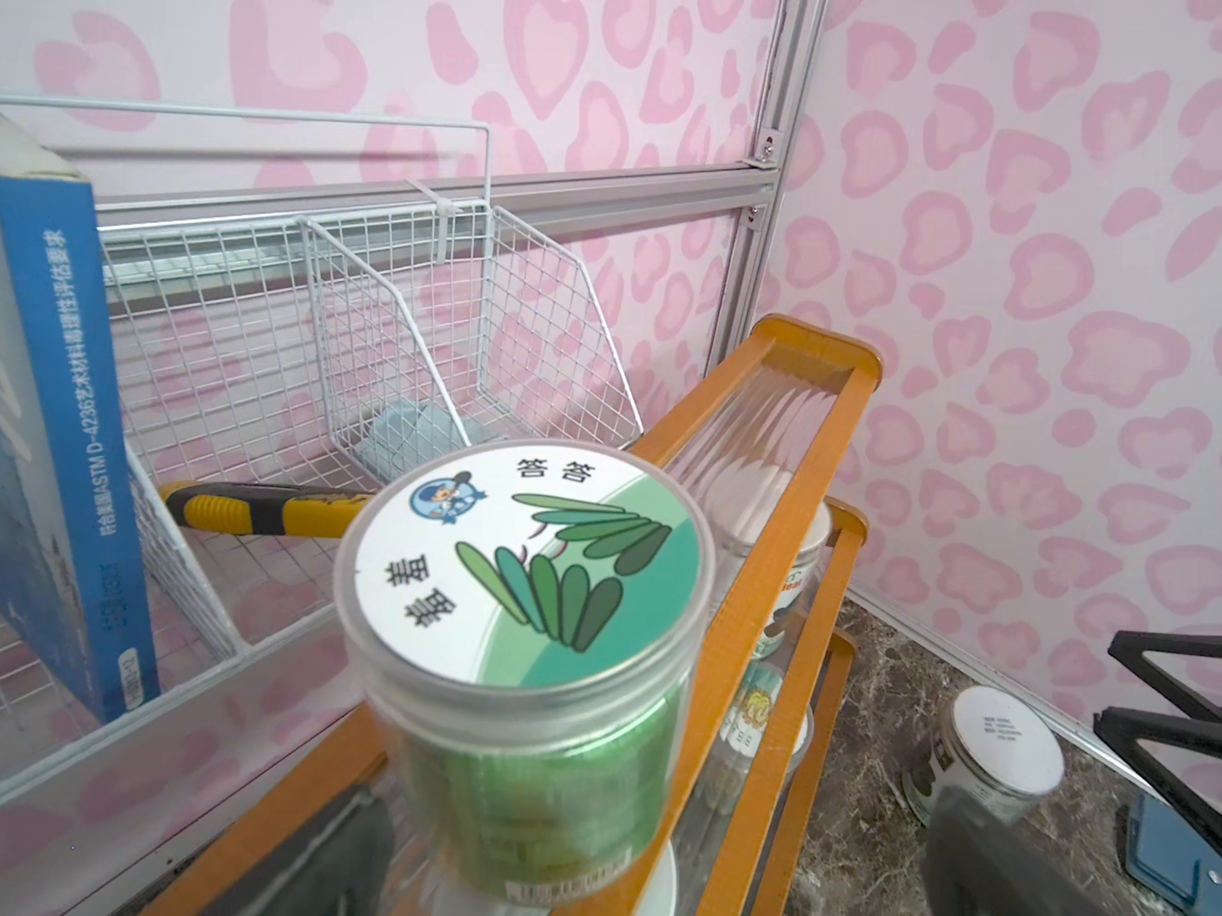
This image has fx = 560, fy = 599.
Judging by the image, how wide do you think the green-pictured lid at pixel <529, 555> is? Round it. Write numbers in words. Seven centimetres.
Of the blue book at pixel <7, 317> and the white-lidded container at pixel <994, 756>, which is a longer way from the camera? The white-lidded container.
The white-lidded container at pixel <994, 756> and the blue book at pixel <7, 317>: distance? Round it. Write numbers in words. Fifty-six centimetres.
